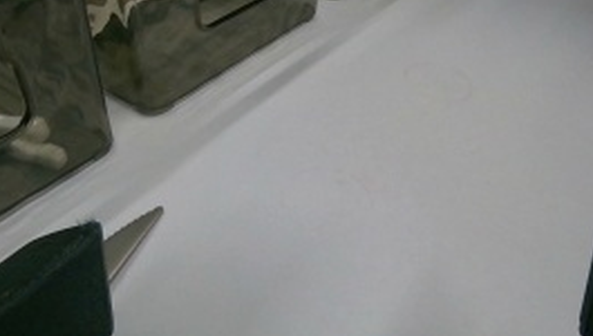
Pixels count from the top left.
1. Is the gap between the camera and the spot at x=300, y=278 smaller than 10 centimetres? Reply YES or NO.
NO
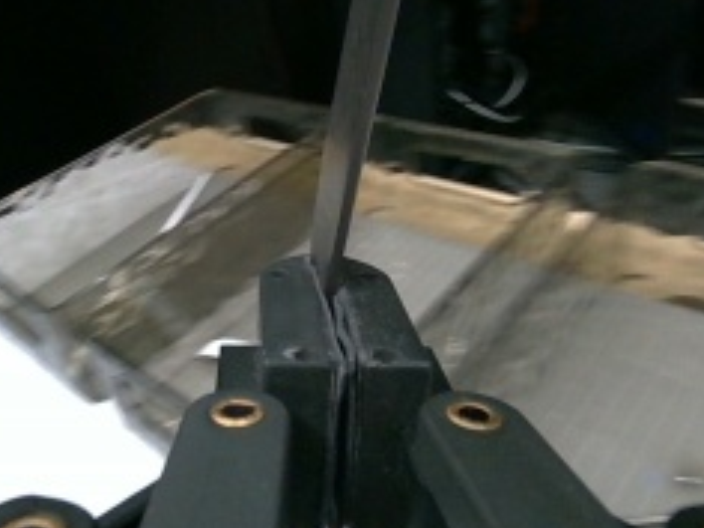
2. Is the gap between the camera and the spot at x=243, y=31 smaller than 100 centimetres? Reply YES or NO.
NO
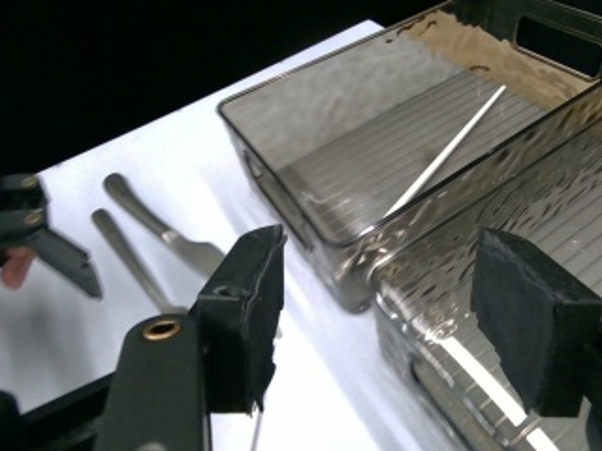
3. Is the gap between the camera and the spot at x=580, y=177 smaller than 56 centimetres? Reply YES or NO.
YES
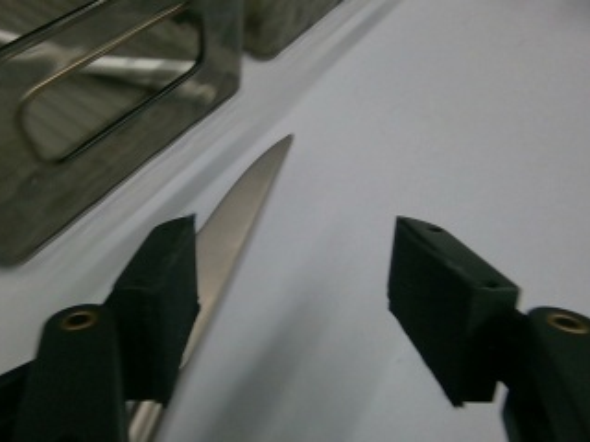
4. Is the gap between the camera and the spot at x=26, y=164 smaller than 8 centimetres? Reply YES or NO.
NO
